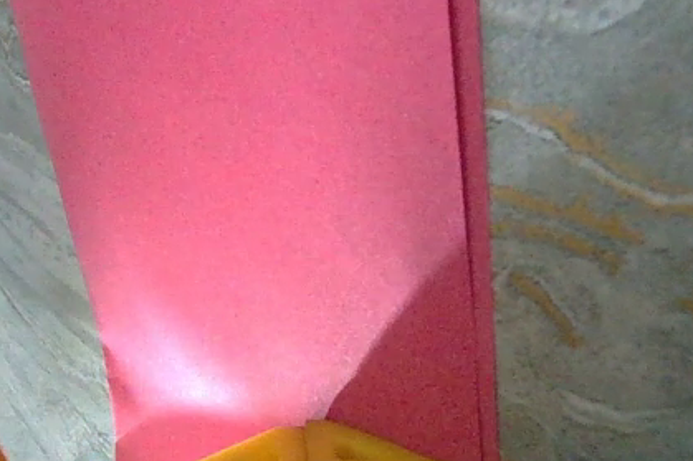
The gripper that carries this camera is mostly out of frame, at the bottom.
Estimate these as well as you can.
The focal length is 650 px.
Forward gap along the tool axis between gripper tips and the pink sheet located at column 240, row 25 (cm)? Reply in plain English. About 1 cm, forward only.
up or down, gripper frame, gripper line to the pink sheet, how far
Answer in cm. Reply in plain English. Target offset 6 cm up.
